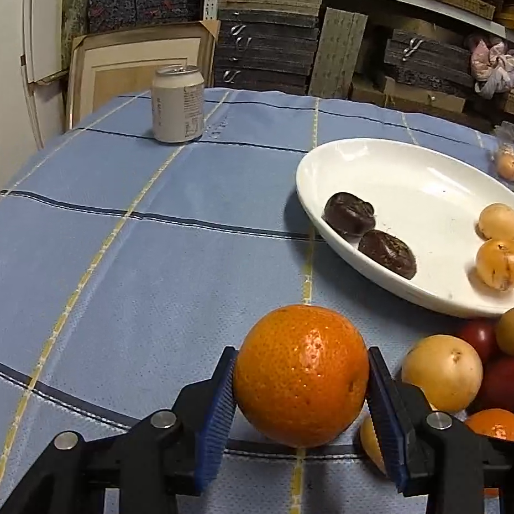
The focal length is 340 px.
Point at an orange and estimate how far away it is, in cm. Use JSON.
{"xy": [302, 360], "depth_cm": 9.5}
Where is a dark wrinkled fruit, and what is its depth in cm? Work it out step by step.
Location: (388, 250)
Opposite edges: (362, 236), (416, 266)
Size in the image = sqrt((416 - 362)**2 + (266 - 236)**2) = 62 px
True size ~ 4.1 cm
Distance = focal length * true size / size in the image = 340 * 4.1 / 62 = 22.5 cm
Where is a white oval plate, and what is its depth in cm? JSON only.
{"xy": [428, 198], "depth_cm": 33.9}
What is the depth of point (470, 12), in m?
0.922
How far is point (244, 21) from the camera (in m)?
1.037
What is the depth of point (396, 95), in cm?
118.9
